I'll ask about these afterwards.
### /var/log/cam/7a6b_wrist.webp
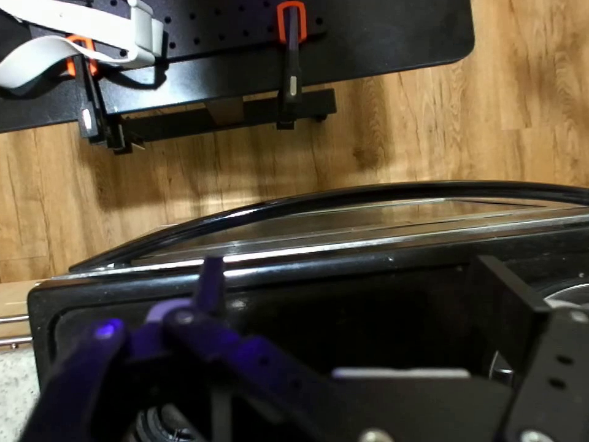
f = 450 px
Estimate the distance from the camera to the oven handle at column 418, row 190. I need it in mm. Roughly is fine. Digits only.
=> 570
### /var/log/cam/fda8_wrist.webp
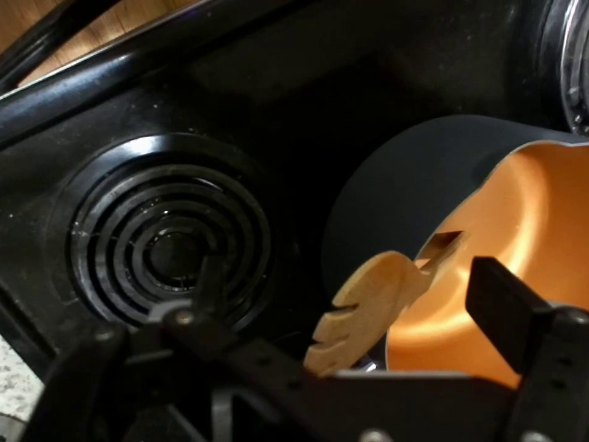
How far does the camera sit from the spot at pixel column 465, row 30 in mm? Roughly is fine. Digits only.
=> 359
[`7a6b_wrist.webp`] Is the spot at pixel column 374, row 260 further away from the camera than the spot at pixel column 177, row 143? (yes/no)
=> no
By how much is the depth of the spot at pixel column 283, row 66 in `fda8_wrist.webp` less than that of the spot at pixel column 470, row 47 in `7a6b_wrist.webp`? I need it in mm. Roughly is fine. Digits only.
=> 172
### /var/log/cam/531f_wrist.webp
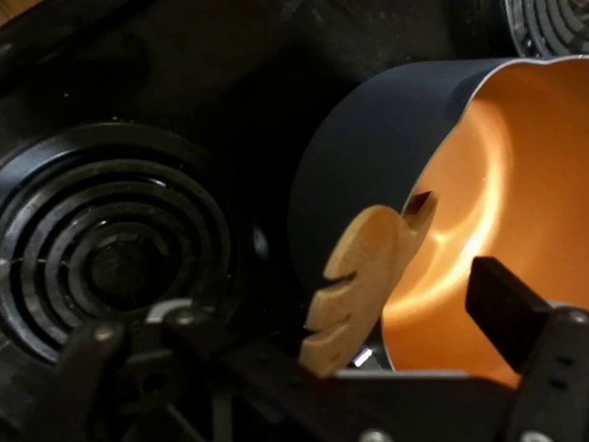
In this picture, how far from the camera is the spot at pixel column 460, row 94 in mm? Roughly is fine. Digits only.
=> 226
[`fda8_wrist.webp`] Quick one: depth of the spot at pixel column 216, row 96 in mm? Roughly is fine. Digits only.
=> 311
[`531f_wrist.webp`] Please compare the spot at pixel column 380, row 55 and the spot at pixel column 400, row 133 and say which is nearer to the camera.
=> spot at pixel column 400, row 133
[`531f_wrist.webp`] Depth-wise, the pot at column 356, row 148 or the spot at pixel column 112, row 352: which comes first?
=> spot at pixel column 112, row 352
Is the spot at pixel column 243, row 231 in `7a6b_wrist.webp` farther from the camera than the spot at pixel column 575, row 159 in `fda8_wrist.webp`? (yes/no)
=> yes
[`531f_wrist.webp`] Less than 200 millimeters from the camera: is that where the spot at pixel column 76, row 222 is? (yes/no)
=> no
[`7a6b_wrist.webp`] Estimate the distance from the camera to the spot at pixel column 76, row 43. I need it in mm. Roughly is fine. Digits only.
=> 438
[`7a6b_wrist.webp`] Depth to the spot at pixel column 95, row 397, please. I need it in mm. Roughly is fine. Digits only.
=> 84
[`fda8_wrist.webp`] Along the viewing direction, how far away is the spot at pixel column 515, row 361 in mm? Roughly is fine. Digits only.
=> 138
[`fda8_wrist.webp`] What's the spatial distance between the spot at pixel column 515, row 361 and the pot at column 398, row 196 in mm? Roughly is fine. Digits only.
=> 160
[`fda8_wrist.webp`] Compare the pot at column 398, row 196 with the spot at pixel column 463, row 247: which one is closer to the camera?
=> pot at column 398, row 196
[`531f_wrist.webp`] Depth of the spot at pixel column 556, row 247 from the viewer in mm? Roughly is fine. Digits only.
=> 385
